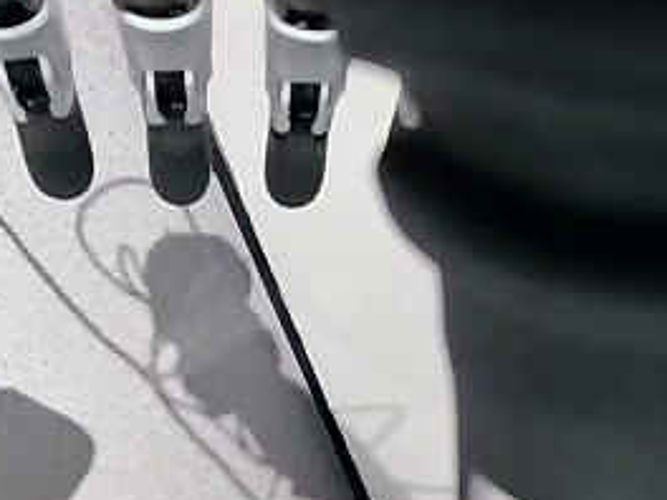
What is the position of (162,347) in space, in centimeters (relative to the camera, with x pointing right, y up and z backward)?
(-15.8, -8.7, -70.6)

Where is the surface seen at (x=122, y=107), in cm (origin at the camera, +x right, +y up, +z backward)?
(-18.0, 11.9, -68.1)

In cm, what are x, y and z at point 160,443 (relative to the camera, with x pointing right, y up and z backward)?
(-16.4, -18.0, -70.8)

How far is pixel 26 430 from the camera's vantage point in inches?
25.20

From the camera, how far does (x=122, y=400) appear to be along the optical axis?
686mm

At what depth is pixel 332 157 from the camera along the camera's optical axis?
0.595 metres

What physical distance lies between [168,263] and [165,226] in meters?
0.033

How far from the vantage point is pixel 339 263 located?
65.7 centimetres

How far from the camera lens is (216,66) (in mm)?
664

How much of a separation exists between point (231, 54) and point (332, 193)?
5.22 inches

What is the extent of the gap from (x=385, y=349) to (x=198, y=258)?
19.3 centimetres

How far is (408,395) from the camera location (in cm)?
66.9

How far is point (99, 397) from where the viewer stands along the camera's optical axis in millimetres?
674

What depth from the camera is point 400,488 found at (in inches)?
30.45

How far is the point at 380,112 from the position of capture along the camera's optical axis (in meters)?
0.530
